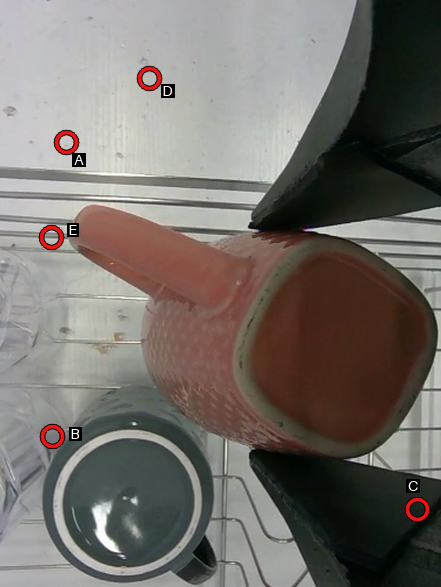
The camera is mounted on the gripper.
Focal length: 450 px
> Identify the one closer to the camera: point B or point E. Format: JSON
{"estimate": "point B"}
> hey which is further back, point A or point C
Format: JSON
{"estimate": "point A"}
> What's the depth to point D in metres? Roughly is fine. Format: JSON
{"estimate_m": 0.35}
